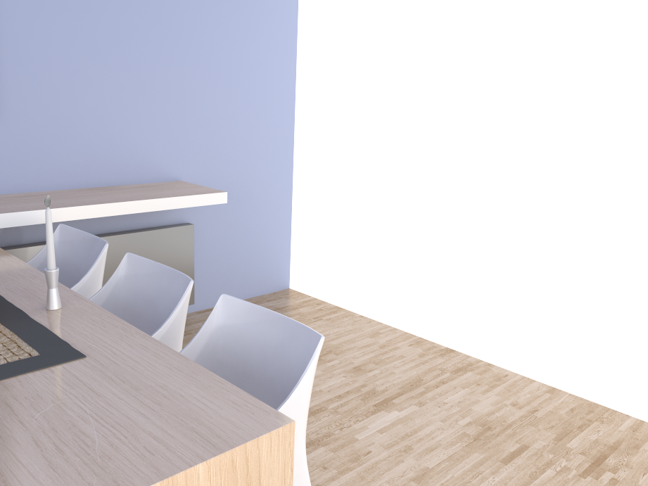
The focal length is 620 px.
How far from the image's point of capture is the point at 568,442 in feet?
8.61

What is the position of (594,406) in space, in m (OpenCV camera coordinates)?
(1.28, 0.78, 2.95)

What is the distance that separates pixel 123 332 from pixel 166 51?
2192 mm

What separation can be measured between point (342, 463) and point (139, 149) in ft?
6.73

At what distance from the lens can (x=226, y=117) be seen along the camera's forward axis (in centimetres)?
384

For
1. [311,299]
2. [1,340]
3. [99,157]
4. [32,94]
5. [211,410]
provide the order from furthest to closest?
[311,299], [99,157], [32,94], [1,340], [211,410]

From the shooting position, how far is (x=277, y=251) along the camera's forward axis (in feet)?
14.3

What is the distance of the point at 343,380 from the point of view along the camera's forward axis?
311cm

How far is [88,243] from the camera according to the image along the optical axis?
2.62 m

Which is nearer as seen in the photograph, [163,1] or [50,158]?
[50,158]

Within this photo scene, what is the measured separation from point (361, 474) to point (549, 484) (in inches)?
27.7

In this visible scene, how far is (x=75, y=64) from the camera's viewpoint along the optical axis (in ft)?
10.3

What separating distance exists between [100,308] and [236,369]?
0.46 metres

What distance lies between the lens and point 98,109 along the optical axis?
3.28m

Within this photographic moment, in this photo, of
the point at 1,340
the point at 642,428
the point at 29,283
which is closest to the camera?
the point at 1,340

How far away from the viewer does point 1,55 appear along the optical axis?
2.91 meters

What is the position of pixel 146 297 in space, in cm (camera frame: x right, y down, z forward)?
(-64, 20, 226)

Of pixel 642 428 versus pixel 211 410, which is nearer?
pixel 211 410

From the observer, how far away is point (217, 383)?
147 centimetres

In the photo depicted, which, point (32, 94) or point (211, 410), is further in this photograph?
point (32, 94)

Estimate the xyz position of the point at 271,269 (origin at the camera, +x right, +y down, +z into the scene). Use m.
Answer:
(-0.37, 0.19, 4.36)

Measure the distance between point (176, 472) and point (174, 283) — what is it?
3.61ft

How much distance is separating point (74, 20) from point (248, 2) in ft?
3.59
